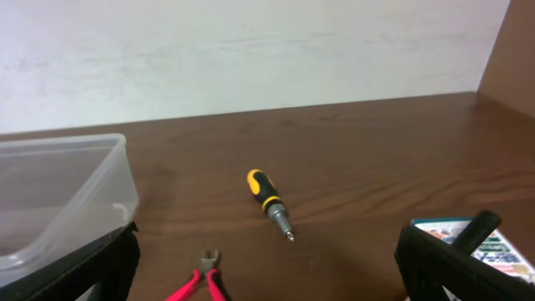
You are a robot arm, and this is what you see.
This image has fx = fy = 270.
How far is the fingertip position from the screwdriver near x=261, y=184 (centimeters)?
approx 25.7 cm
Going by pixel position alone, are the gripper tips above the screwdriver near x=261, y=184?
no
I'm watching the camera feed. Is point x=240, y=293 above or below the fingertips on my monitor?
below
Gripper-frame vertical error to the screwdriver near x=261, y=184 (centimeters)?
down: 11.6 cm
